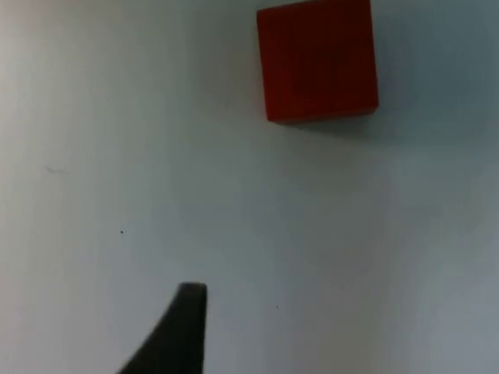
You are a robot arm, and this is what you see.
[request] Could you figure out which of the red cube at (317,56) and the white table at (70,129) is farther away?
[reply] The white table.
